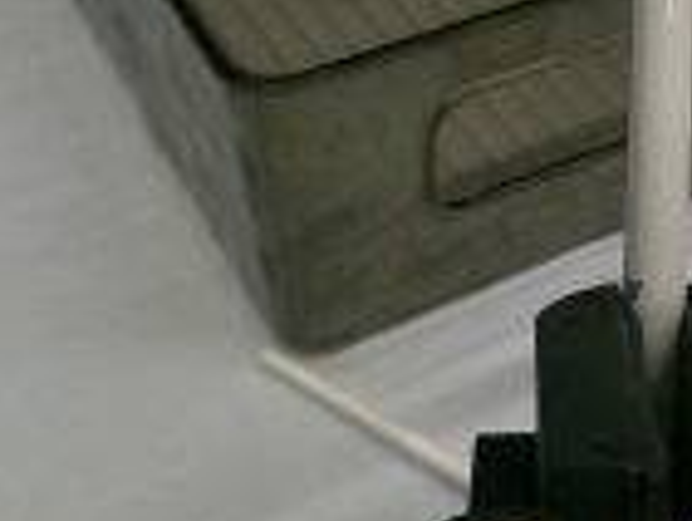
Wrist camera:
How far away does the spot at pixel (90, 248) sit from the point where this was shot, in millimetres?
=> The spot at pixel (90, 248) sits about 274 mm away.
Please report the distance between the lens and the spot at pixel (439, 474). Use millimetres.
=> I'd estimate 224 mm.
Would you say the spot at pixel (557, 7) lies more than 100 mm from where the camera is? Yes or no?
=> Yes
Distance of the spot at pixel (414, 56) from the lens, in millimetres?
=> The spot at pixel (414, 56) sits about 195 mm away.
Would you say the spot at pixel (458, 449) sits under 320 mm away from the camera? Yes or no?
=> Yes
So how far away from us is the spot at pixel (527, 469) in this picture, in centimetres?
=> 9 cm from the camera.
